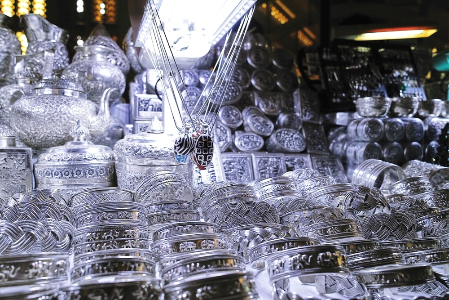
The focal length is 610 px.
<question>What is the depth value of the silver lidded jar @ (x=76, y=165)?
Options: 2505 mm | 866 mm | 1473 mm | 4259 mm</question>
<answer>866 mm</answer>
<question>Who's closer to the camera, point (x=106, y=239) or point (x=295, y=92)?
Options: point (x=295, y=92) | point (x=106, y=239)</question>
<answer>point (x=106, y=239)</answer>
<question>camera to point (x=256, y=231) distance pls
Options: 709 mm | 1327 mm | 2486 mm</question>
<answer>709 mm</answer>
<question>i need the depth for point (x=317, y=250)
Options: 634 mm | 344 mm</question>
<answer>634 mm</answer>
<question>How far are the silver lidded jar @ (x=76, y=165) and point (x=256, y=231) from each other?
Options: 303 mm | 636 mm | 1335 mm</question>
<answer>303 mm</answer>
